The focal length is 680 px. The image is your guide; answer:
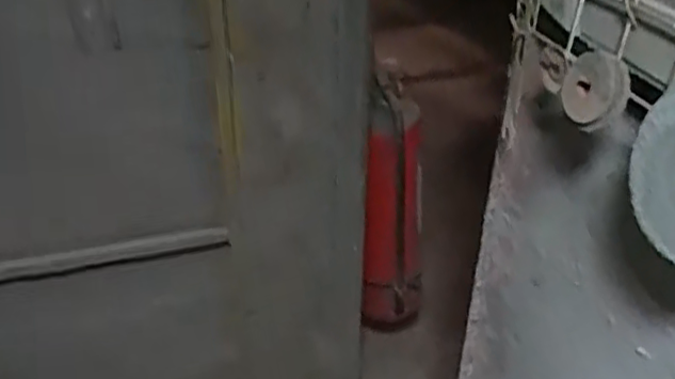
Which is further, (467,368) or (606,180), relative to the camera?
(467,368)

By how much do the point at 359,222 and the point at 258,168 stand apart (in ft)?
0.786

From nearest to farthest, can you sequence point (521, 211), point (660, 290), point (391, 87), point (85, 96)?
point (660, 290), point (521, 211), point (85, 96), point (391, 87)

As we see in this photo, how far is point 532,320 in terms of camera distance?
0.723 m

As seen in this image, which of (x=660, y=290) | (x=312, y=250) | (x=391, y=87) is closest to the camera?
(x=660, y=290)

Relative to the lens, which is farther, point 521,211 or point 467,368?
point 467,368

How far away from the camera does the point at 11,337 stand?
1.332m

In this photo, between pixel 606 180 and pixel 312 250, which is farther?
pixel 312 250

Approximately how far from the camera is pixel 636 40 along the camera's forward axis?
19.43 inches

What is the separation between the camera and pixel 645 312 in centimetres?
53.3

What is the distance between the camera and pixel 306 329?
1495 mm

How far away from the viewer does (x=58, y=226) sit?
4.215 feet

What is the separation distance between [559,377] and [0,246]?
3.077 feet

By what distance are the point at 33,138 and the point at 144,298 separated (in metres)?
0.442

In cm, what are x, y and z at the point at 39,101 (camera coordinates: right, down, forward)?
(-38.4, -11.3, 87.8)

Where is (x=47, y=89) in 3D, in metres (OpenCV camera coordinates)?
(-0.356, -0.123, 0.835)

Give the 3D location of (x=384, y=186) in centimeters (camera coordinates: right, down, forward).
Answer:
(9.3, -0.6, 136.0)

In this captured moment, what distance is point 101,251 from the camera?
1.262m

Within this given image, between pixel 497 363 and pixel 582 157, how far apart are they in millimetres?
312

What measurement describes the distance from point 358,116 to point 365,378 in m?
0.604

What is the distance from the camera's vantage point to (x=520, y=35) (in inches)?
22.65

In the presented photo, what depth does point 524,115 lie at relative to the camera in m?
0.618

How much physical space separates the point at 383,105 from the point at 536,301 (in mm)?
690
